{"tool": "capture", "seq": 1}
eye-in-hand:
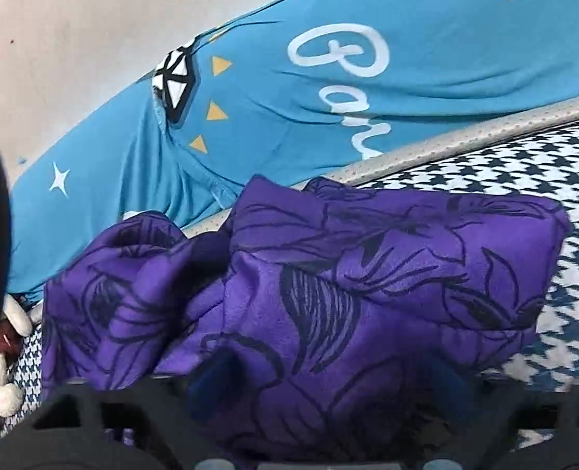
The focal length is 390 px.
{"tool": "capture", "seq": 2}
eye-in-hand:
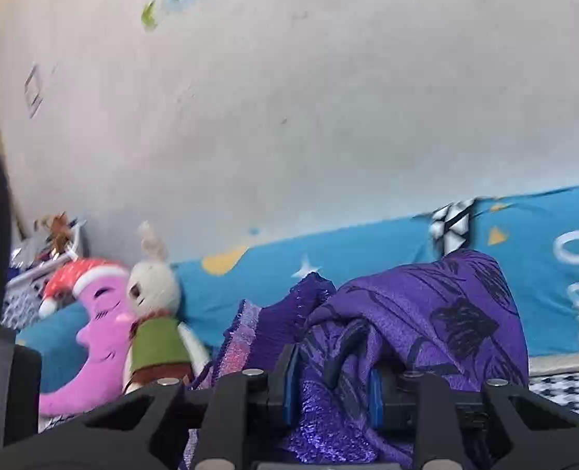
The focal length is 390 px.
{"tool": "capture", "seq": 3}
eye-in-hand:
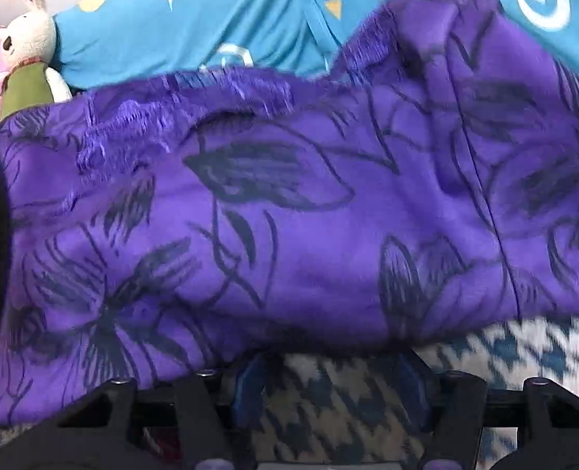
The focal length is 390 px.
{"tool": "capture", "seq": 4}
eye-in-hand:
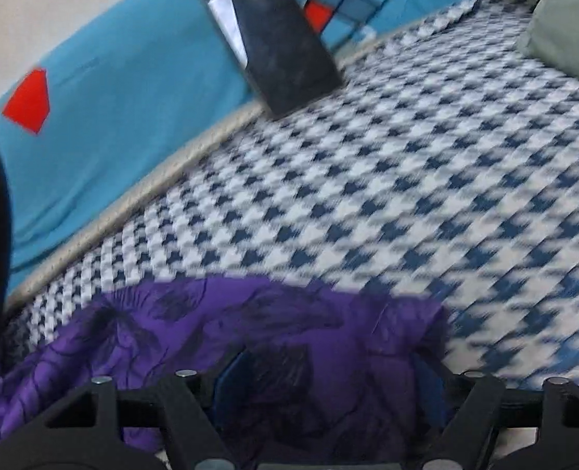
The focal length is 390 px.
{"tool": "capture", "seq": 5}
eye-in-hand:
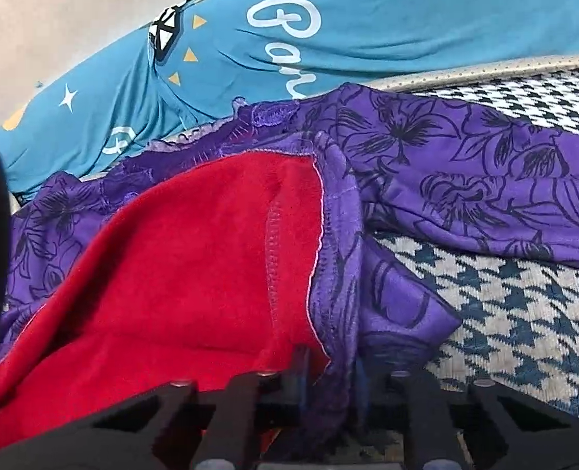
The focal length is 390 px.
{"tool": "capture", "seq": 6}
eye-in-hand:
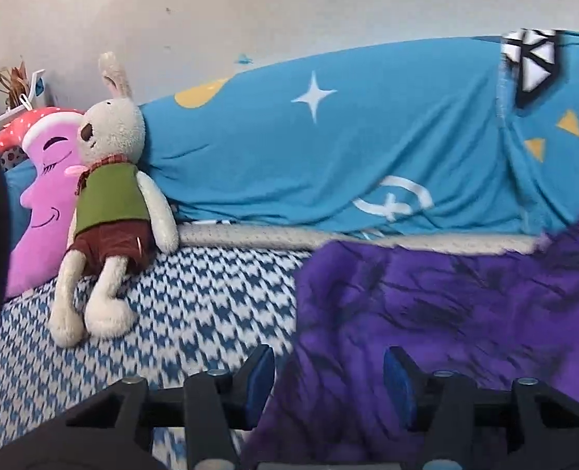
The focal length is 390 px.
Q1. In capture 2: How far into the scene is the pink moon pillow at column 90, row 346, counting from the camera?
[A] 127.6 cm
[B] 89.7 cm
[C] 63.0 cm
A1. C

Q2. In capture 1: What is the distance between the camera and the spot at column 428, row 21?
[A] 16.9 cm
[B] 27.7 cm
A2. B

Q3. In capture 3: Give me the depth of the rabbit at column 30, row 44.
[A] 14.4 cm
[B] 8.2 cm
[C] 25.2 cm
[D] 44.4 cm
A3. D

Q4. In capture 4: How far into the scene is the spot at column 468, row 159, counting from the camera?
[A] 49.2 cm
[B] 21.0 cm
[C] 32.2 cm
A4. B

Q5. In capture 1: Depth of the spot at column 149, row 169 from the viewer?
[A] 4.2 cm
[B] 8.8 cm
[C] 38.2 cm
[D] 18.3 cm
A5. C

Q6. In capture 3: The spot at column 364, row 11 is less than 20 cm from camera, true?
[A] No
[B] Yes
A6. A

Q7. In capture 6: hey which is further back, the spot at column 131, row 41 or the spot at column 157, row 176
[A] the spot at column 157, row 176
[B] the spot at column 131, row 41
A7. B

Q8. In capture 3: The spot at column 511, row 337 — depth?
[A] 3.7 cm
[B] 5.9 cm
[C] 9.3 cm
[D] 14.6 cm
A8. D

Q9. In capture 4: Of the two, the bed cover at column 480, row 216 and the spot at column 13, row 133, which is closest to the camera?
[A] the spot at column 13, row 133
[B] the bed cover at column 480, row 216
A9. B

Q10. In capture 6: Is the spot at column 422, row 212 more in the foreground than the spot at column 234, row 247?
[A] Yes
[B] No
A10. A

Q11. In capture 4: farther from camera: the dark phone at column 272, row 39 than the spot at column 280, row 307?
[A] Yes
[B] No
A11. A

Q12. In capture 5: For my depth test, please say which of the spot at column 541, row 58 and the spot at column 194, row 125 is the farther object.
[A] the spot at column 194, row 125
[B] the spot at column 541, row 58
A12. A

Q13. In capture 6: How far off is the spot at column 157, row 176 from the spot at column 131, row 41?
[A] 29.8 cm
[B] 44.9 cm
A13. A

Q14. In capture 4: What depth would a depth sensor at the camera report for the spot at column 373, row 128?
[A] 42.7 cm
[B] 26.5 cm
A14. B

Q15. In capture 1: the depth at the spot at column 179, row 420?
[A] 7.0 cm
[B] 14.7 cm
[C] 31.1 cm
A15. A

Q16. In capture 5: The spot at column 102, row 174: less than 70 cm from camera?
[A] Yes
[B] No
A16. A

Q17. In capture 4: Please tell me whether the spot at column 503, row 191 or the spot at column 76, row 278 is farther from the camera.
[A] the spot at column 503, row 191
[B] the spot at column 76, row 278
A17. B

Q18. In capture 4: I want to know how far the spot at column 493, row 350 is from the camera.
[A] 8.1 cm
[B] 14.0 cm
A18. B

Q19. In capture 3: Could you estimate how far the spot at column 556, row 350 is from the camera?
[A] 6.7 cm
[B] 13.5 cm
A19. B

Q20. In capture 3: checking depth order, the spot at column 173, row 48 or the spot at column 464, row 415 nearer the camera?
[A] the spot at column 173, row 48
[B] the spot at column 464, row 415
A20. B

